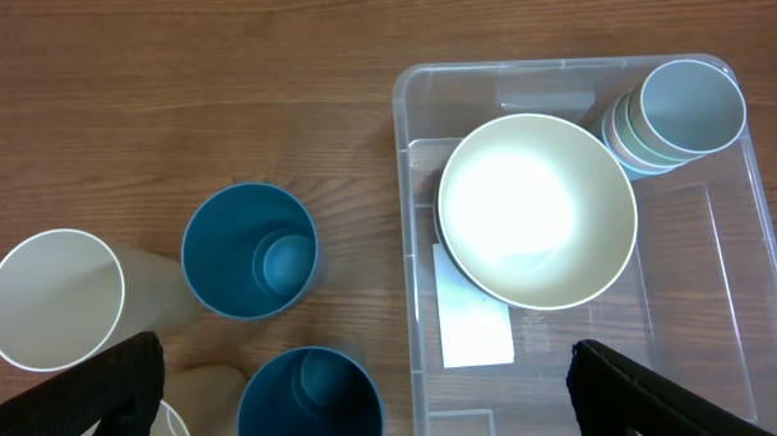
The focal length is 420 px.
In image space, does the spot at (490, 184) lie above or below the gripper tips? Above.
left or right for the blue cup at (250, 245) Left.
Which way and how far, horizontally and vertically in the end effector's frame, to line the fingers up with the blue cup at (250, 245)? 10.9 centimeters to the left, 12.4 centimeters down.
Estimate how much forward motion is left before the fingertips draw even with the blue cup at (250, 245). About 25.2 centimeters.
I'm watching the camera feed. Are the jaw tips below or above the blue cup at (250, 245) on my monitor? Below.
